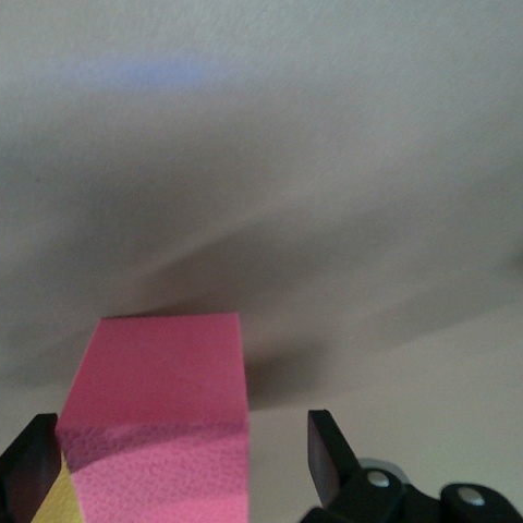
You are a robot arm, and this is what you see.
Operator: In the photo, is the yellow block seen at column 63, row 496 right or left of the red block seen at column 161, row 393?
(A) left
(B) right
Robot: (A)
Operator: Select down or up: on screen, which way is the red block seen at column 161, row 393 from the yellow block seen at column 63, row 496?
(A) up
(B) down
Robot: (A)
